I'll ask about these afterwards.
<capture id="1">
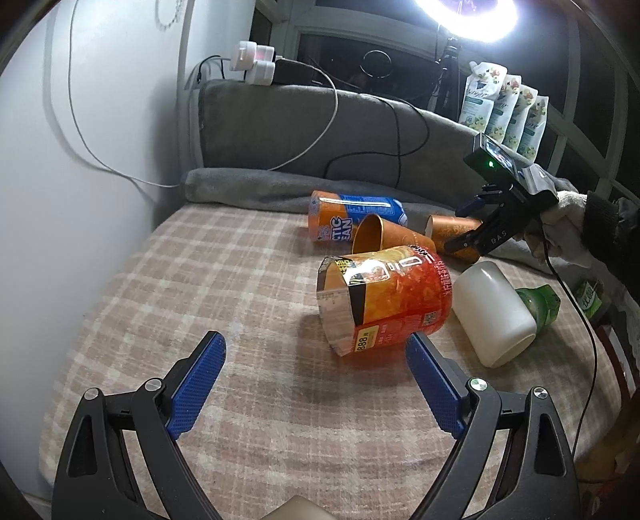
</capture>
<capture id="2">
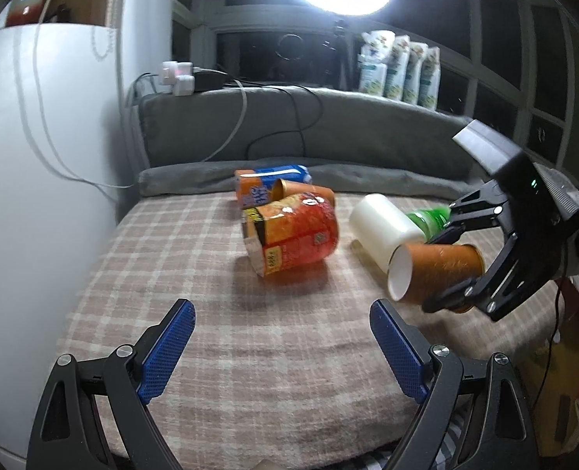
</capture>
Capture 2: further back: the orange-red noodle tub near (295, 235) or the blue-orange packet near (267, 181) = The blue-orange packet.
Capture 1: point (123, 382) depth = 5.4 inches.
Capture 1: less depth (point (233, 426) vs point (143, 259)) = Point (233, 426).
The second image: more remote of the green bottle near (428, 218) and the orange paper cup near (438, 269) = The green bottle.
